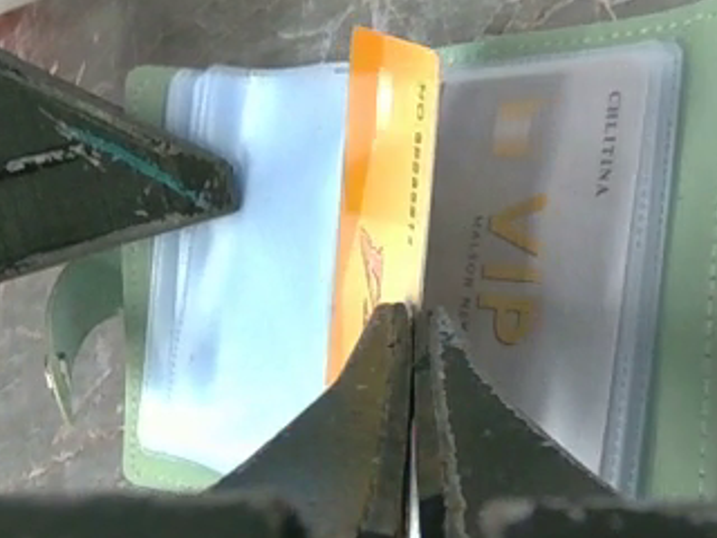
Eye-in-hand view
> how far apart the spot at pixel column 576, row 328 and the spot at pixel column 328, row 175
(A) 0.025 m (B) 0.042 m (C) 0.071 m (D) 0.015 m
C
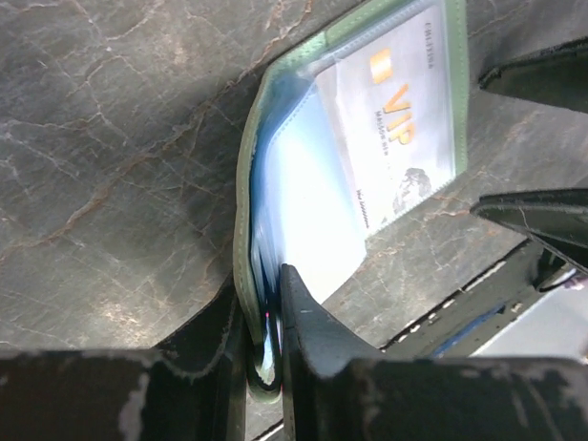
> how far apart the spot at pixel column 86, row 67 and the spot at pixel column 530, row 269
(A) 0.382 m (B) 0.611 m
A
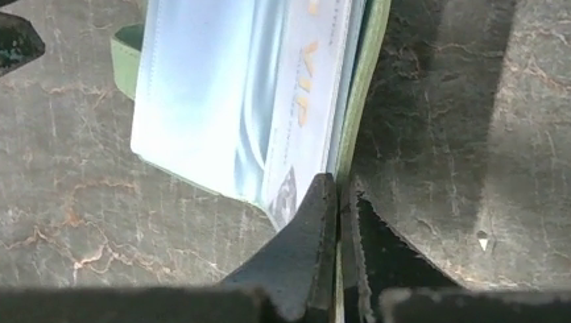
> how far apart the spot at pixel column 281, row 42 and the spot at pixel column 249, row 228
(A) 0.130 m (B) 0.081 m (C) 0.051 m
B
